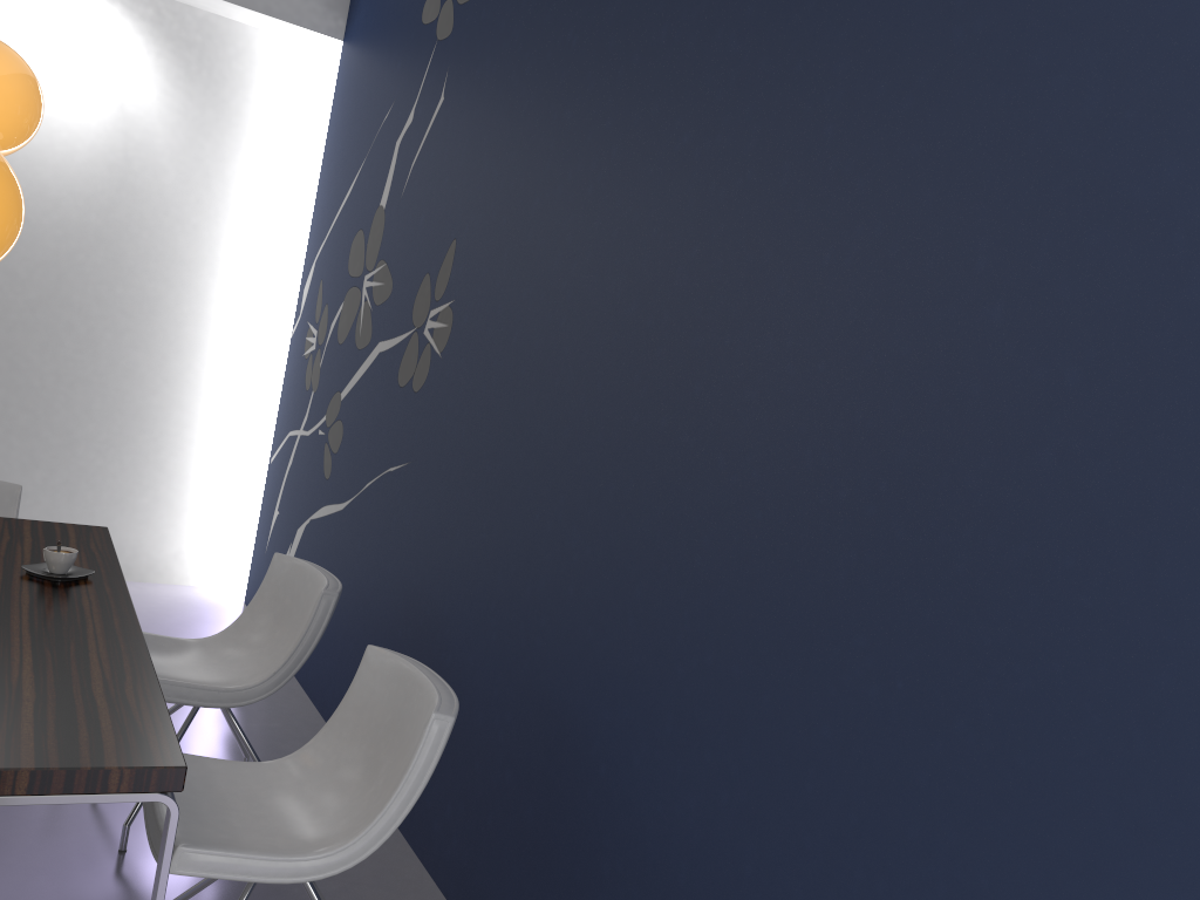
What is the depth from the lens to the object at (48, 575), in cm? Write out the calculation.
Edges: (21, 567), (93, 574)
Actual span parallel to the image plane ~ 19.8 cm
Span in the image = sqrt((93 - 21)**2 + (574 - 567)**2) = 72 px
Focal length ~ 1040 px
Depth = focal length * actual span / span in the image = 1040 * 19.8 / 72 = 286.0 cm
